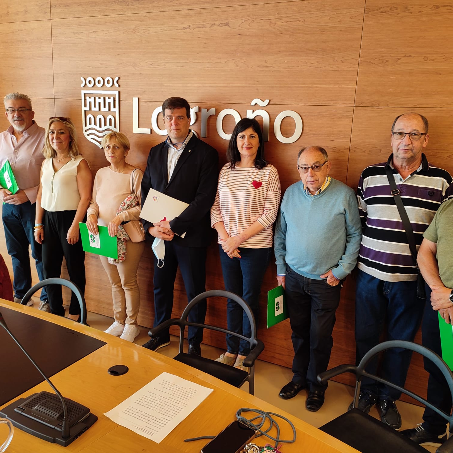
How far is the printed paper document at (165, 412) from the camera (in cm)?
145.6
